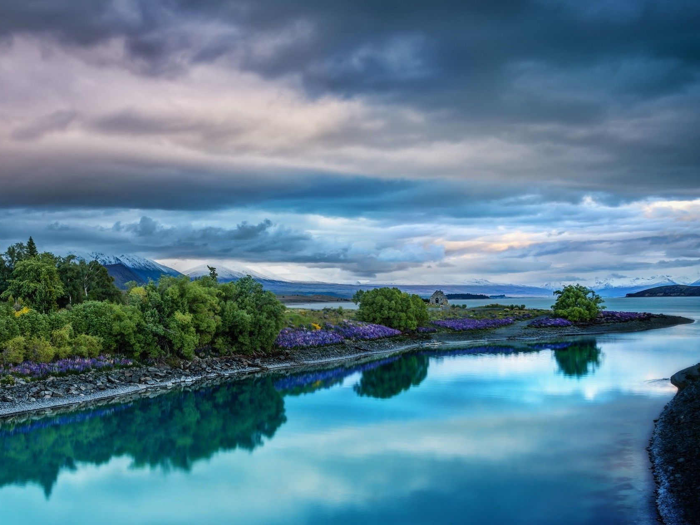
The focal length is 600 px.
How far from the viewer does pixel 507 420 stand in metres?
32.0

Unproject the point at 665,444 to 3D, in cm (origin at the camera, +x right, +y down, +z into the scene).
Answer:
(1170, 686, 2376)

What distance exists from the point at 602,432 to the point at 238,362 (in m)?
29.9

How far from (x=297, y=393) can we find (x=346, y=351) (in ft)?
78.9

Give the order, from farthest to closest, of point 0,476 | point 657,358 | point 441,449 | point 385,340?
point 385,340 → point 657,358 → point 441,449 → point 0,476

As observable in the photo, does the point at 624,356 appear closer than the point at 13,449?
No

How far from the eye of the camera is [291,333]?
204 ft

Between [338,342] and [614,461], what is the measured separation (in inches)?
1797

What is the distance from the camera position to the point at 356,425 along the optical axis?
31279 millimetres

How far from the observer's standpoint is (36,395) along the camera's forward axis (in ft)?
101

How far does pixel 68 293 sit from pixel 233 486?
37.9m

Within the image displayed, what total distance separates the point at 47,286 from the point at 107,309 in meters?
10.4

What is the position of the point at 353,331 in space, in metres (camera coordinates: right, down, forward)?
(0.25, 8.48, 73.21)

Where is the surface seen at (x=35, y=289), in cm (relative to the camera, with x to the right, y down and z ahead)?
(-2559, 219, 4649)

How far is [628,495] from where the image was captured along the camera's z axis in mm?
18815

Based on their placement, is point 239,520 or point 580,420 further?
point 580,420

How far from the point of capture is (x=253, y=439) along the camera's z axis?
27806 millimetres

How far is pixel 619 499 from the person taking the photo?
18568 mm

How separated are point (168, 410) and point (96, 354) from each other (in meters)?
9.08

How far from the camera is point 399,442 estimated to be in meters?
27.3

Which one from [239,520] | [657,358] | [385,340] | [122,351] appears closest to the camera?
[239,520]

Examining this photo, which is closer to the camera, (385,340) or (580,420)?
(580,420)

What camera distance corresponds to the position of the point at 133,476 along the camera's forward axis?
2165 centimetres
